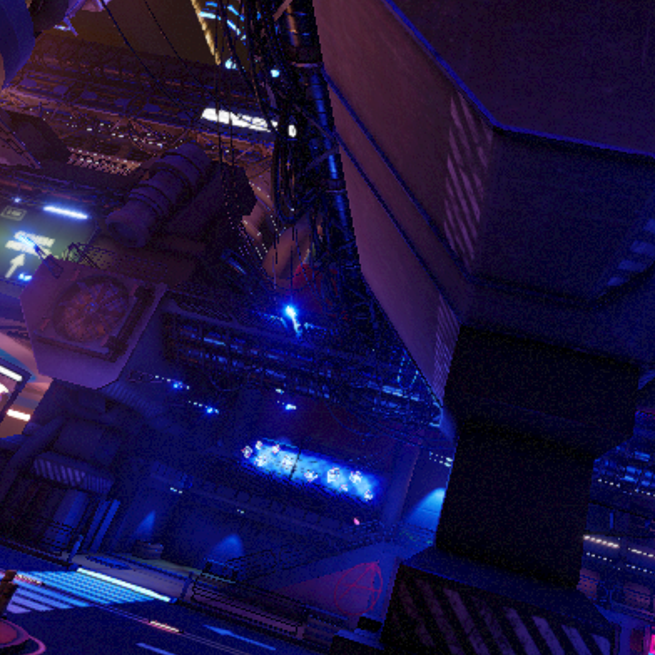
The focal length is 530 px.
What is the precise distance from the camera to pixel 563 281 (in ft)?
21.5

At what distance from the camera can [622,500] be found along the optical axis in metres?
33.5

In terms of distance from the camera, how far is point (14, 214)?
39.6 meters

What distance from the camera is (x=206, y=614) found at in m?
23.9

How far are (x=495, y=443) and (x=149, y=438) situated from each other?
32.6m

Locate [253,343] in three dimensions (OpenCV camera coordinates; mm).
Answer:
(-3710, 804, 29582)

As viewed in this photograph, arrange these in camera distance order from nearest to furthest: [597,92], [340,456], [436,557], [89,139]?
[597,92] < [436,557] < [340,456] < [89,139]

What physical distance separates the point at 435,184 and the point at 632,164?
9.23 ft

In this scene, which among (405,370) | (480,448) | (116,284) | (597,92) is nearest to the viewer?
(597,92)

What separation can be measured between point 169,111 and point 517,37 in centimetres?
6502

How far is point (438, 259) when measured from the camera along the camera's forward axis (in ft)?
27.3

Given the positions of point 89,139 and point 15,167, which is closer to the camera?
point 15,167

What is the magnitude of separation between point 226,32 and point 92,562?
1002 inches

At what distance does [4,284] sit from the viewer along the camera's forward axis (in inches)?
1495

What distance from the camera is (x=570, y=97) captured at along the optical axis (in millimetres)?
4707

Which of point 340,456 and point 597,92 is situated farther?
point 340,456

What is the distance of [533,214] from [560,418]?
12.2 feet

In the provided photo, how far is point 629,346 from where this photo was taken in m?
7.45

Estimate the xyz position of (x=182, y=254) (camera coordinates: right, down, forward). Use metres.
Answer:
(-9.16, -4.85, 36.97)

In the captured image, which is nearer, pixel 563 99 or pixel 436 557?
pixel 563 99

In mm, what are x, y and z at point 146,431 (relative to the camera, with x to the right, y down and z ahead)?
(-11183, 6604, 36757)

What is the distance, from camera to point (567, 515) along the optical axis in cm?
773

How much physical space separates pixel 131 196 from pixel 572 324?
3345 centimetres
